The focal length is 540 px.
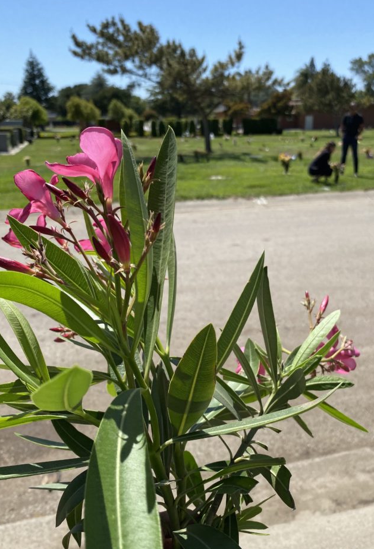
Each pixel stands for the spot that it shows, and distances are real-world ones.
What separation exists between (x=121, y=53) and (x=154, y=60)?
1185mm

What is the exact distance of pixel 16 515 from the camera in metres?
2.36

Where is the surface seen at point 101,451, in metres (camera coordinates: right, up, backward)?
(-0.09, -0.19, -0.58)

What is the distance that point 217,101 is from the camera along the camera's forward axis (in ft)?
69.3

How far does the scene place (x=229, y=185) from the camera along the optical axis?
438 inches

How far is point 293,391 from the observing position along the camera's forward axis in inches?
35.3

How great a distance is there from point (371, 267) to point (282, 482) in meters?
5.11

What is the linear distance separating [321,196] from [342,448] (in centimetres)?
773

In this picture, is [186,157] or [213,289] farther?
[186,157]

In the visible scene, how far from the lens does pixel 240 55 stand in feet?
65.7

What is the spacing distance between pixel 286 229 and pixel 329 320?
256 inches

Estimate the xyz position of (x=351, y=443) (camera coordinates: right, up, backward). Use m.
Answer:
(0.87, -0.89, -2.86)

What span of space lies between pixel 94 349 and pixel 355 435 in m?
2.43

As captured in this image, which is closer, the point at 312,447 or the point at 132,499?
the point at 132,499

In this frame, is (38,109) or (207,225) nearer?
(207,225)

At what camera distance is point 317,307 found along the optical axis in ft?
14.2

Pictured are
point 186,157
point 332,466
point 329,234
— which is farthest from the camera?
point 186,157

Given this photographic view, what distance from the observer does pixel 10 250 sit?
20.3ft

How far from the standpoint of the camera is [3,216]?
798 cm

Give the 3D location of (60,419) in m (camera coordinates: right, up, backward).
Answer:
(-0.22, -0.26, -0.95)

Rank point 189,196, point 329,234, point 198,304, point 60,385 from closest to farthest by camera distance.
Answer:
point 60,385 → point 198,304 → point 329,234 → point 189,196

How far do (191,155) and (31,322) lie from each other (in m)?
15.4

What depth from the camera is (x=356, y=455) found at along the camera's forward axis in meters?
2.74
